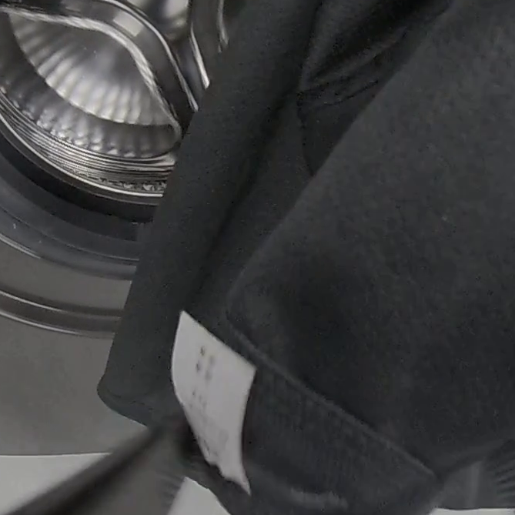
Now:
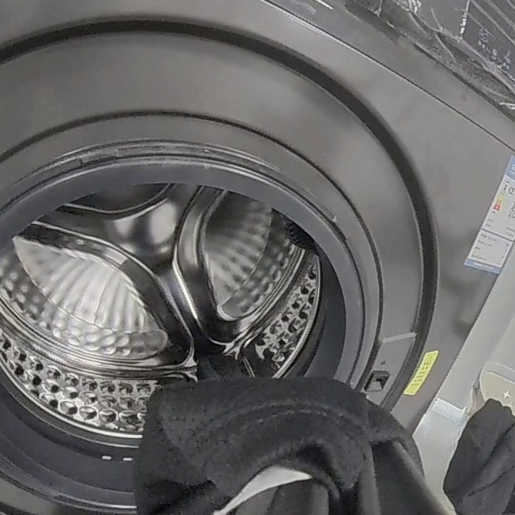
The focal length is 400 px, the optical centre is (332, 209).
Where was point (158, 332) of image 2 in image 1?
[171, 124]
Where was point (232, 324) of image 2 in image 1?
hidden
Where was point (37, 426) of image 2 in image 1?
[21, 169]
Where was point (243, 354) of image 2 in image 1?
hidden
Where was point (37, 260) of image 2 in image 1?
[35, 39]
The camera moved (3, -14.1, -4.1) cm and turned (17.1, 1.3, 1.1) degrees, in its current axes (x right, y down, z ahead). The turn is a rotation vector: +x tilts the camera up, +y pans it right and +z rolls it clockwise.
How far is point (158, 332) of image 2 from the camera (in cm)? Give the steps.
Match in image 1: (171, 124)
Lens distortion: too large to triangulate
Depth by eye: about 56.0 cm
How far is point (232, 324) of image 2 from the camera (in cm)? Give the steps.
Match in image 1: hidden, so can't triangulate
Depth by eye: about 62.6 cm
